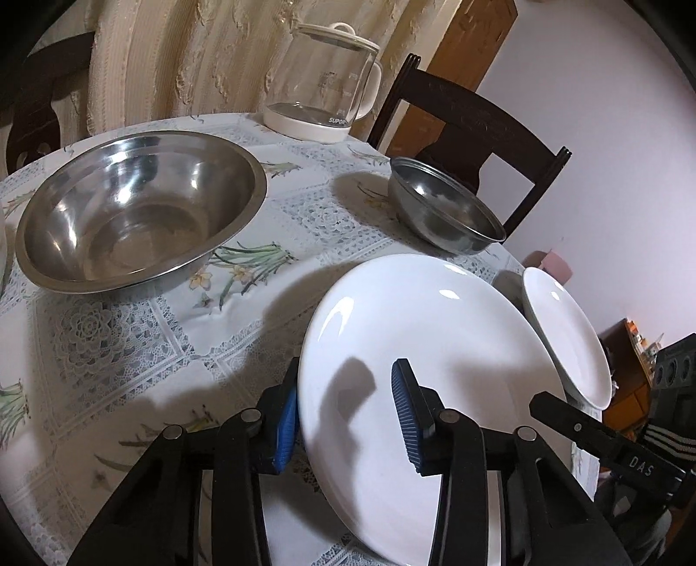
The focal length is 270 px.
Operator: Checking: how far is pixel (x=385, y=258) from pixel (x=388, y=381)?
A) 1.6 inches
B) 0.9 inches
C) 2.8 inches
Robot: C
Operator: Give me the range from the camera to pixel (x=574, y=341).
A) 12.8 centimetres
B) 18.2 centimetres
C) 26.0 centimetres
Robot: C
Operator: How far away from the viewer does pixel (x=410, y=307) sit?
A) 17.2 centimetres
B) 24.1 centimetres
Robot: A
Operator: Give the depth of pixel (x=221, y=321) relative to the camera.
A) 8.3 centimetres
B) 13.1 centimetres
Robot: B
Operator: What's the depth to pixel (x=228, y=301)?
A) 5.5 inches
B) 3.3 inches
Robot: A
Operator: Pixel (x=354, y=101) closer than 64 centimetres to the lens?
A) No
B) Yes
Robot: B
